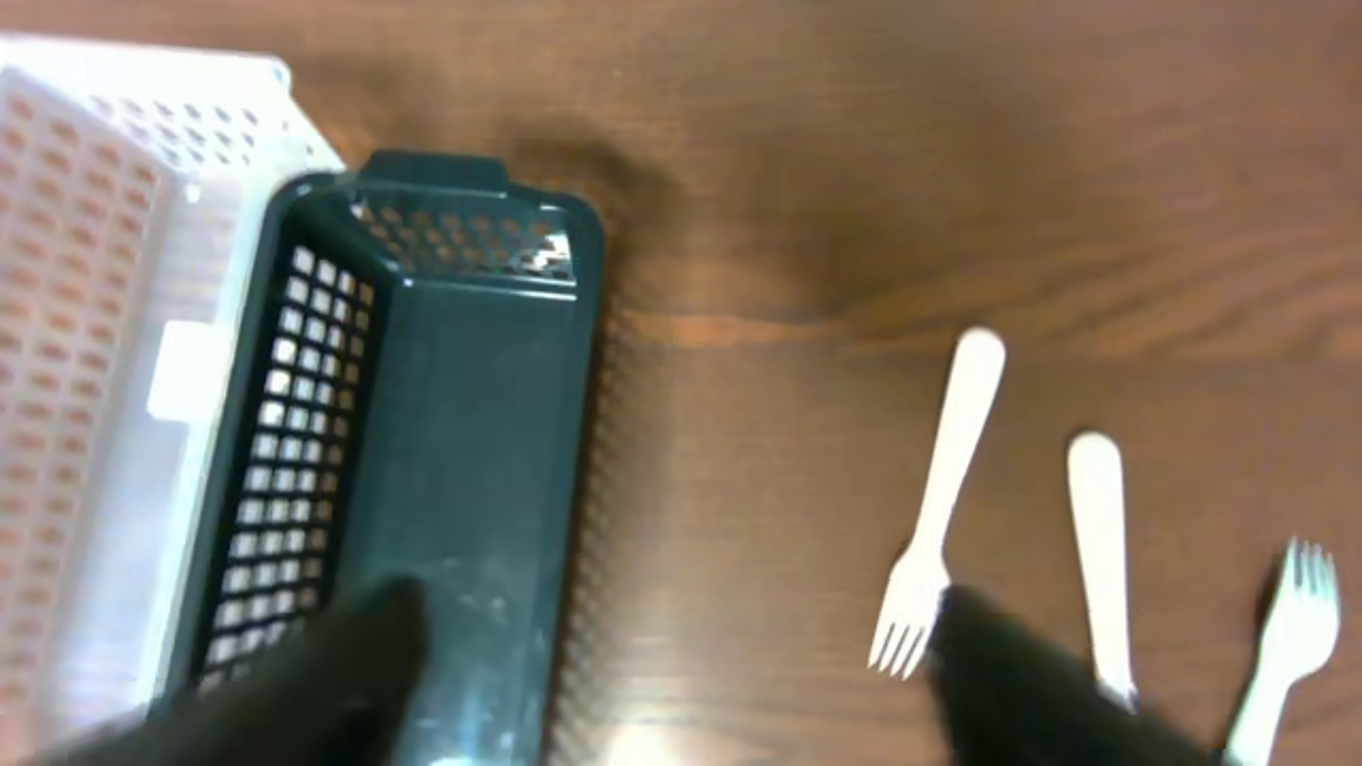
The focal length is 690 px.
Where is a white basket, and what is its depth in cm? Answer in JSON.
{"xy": [158, 137], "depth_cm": 30.2}
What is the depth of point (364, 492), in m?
0.316
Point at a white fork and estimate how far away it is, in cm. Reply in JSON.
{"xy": [920, 577], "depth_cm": 30.5}
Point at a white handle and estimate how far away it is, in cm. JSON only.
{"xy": [982, 354], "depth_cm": 32.0}
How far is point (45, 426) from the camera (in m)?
0.304
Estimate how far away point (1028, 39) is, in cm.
34.4
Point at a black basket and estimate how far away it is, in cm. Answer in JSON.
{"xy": [394, 458], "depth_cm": 31.7}
